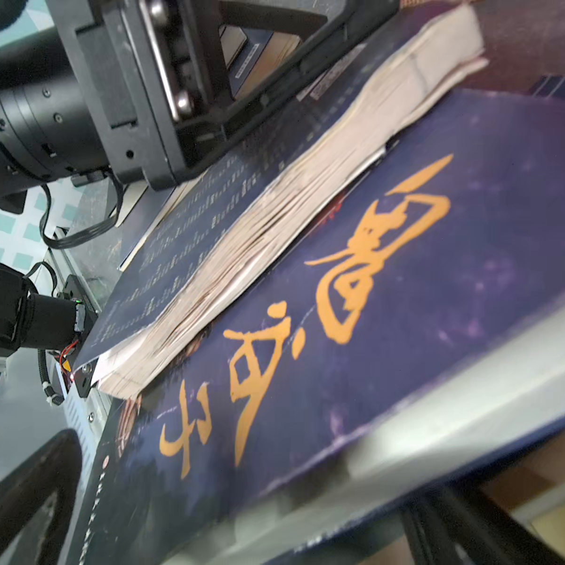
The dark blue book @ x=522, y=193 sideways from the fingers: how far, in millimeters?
Just about 52 millimeters right.
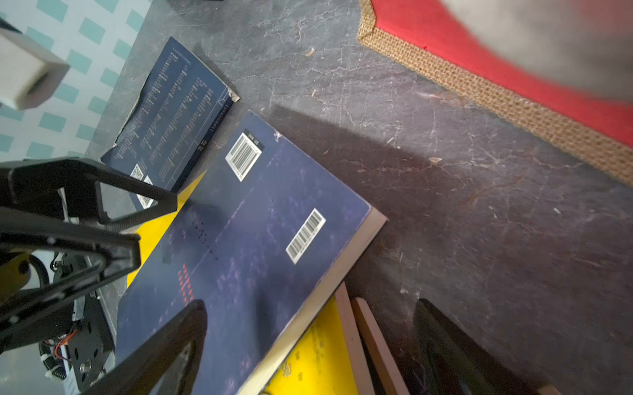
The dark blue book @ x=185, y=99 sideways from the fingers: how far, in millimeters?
Just about 153 millimeters left.
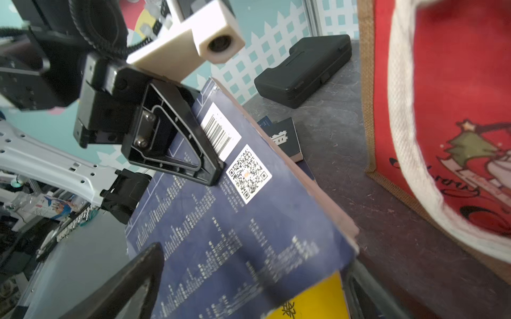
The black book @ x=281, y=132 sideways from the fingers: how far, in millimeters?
Just about 64 millimeters right.
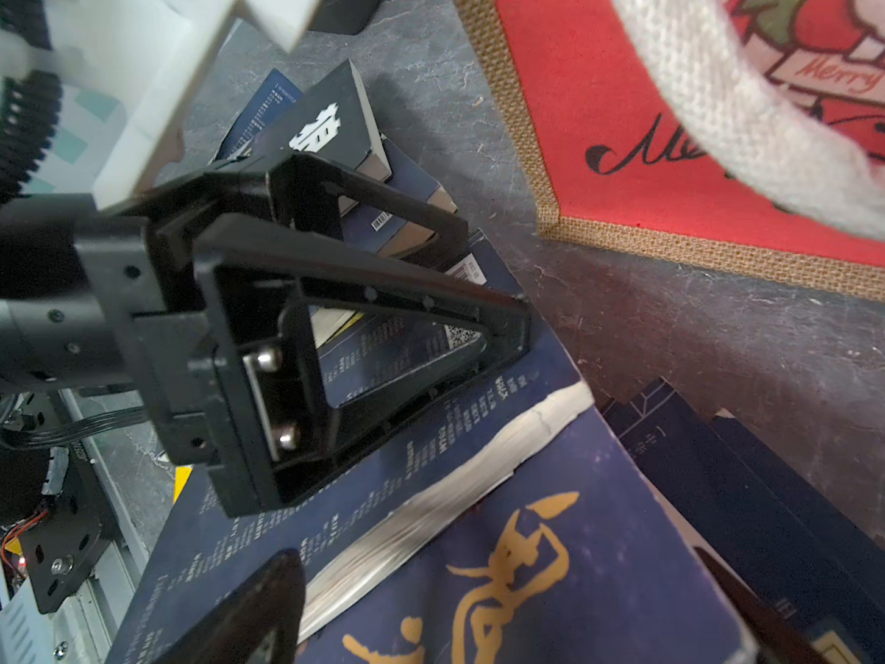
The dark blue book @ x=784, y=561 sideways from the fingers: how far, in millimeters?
Just about 88 millimeters right.
